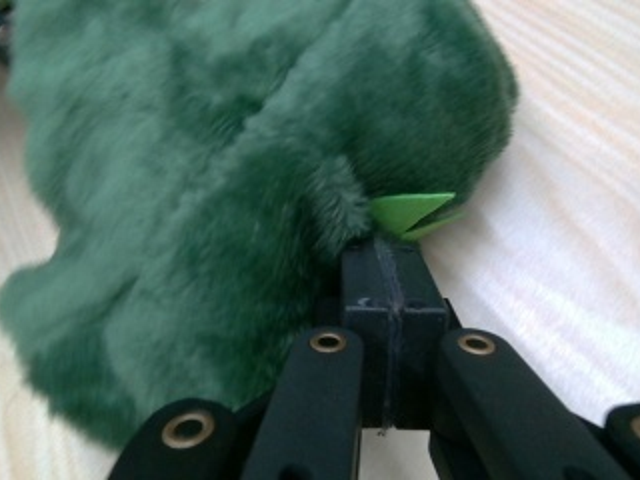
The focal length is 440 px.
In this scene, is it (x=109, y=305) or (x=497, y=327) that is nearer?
(x=109, y=305)

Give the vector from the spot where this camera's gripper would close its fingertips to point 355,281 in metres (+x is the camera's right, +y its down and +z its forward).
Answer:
(-0.006, 0.001, -0.030)

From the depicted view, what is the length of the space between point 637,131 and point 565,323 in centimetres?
7.4

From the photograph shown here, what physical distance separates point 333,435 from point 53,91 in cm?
11.2

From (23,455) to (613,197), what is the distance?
19.9 centimetres

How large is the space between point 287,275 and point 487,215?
0.080 m

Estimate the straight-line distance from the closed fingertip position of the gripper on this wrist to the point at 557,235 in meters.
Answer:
0.063

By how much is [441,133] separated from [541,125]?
0.065 m

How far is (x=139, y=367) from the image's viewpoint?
0.086m

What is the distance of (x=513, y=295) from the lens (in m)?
0.125

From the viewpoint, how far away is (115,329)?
0.286 ft

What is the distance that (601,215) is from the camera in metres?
0.130

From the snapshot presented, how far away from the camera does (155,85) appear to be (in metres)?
0.120

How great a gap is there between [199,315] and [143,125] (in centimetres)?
6.0

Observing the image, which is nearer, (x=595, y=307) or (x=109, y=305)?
(x=109, y=305)

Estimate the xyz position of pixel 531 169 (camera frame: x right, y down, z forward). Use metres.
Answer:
(0.070, -0.024, 0.142)

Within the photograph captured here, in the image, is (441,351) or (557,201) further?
(557,201)

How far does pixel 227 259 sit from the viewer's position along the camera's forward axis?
0.319 ft

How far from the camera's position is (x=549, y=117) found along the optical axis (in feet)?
0.494

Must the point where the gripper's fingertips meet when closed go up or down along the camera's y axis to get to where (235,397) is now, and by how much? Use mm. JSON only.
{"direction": "down", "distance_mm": 24}

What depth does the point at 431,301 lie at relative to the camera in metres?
0.075

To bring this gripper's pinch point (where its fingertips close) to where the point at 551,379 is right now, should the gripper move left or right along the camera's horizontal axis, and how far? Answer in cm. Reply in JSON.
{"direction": "right", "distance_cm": 4.9}

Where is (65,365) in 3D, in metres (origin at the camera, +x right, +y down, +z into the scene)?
(-0.049, 0.024, 0.085)

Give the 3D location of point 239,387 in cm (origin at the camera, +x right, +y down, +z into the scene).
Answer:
(-1.6, 2.9, 8.5)

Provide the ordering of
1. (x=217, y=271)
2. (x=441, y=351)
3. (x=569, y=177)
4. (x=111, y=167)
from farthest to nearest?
(x=569, y=177)
(x=111, y=167)
(x=217, y=271)
(x=441, y=351)

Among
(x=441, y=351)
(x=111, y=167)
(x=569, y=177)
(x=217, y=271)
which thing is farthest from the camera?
(x=569, y=177)

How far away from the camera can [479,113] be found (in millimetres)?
94
